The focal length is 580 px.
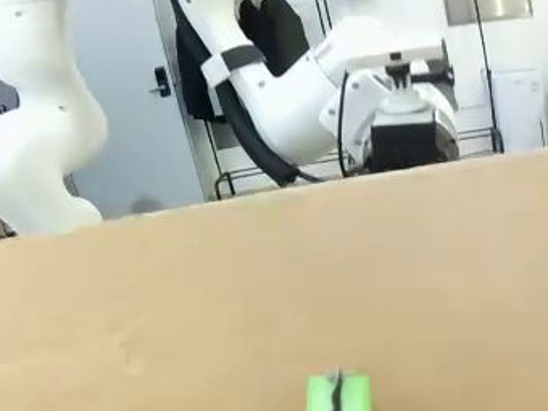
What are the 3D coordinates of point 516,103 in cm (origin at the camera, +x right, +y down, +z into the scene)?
(157.5, -68.7, 350.4)

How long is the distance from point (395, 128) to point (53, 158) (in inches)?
17.24

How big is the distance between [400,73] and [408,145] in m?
0.058

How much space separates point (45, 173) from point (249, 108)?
0.265 meters

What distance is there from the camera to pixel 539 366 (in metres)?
0.143

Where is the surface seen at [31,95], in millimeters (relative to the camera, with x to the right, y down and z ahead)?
(-308, -142, 680)

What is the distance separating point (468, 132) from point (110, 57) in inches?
99.36

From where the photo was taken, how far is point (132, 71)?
3787 millimetres

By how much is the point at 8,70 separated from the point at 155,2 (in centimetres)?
325.9

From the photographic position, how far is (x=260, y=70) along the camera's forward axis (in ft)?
1.935

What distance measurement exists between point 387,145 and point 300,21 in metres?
3.333

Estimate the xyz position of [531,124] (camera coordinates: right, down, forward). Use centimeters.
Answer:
(169.0, -55.7, 352.8)

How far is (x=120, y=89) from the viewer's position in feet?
12.589

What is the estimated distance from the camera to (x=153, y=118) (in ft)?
12.691

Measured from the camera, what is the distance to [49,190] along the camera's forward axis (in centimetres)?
66.2

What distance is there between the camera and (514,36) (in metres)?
3.559

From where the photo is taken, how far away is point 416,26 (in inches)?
142.22

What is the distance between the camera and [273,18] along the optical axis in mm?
3546
